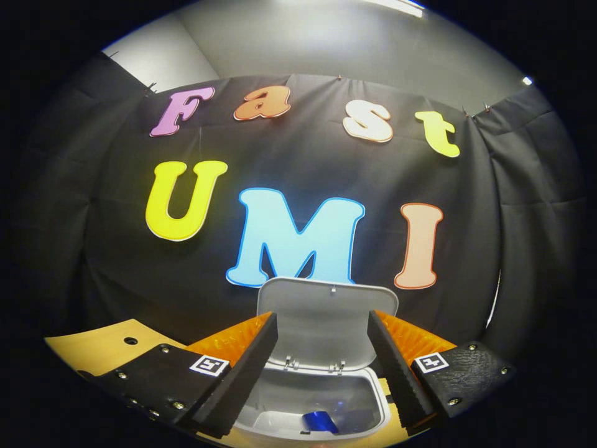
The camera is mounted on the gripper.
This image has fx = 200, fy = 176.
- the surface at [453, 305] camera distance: 451 millimetres
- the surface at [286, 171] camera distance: 548 millimetres
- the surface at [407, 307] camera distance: 473 millimetres
